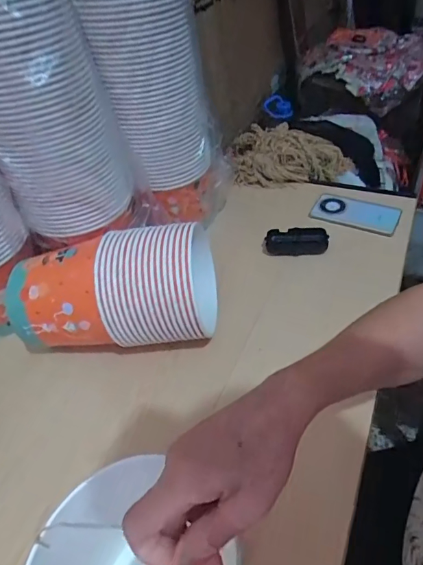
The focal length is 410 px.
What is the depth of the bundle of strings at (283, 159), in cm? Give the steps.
Opposite edges: (230, 165), (352, 163)
Real size: about 28.5 cm
Size in the image = sqrt((352 - 230)^2 + (165 - 163)^2) = 122 px
Depth = focal length * real size / size in the image = 410 * 28.5 / 122 = 95.8 cm
